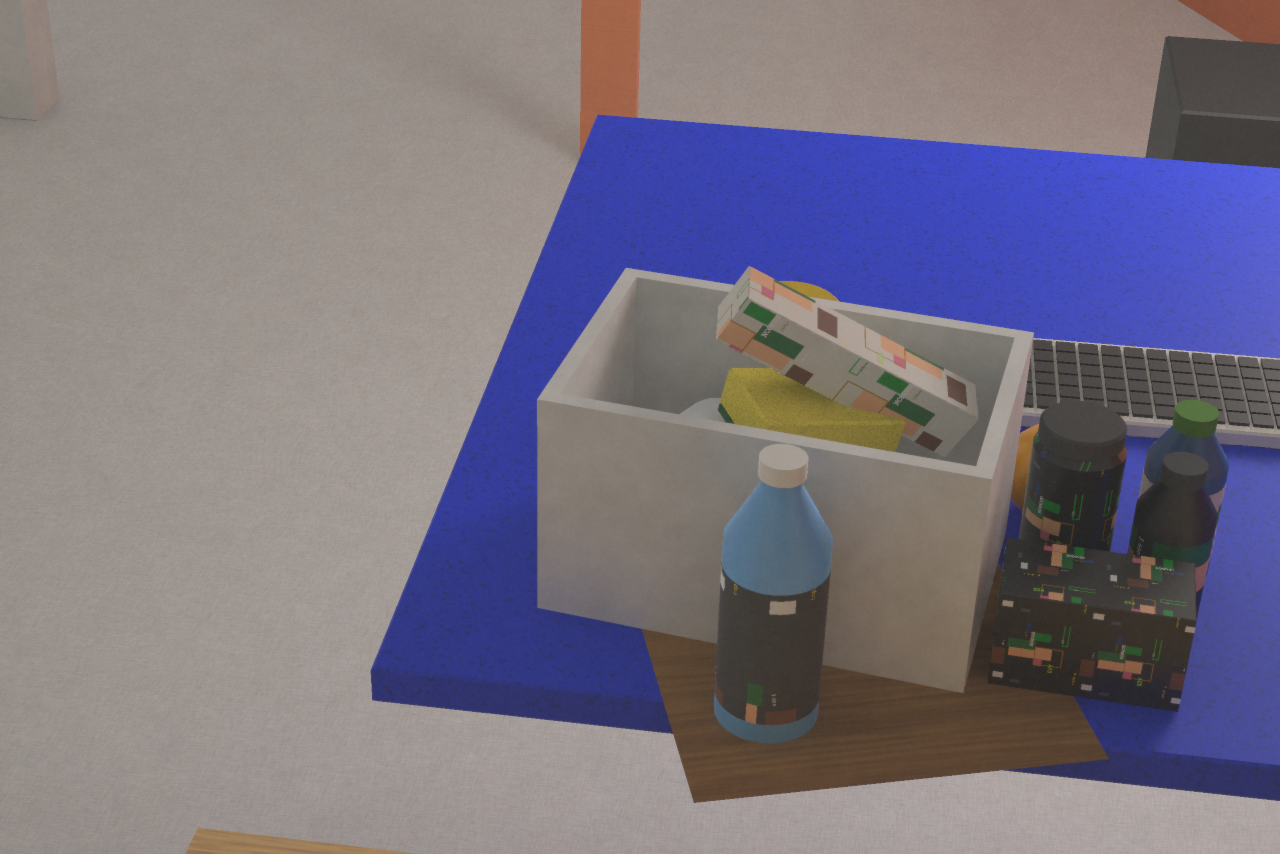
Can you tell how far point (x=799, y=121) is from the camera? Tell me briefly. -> 14.3 feet or so.
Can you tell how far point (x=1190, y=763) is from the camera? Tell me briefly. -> Estimated at 4.4 feet.
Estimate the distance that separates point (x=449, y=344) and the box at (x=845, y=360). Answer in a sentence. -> They're about 7.1 feet apart.
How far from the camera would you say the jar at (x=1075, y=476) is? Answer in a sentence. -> That's 4.6 feet.
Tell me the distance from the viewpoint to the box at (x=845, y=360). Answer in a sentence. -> It's about 4.6 feet away.
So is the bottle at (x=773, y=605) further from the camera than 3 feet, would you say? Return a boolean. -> True
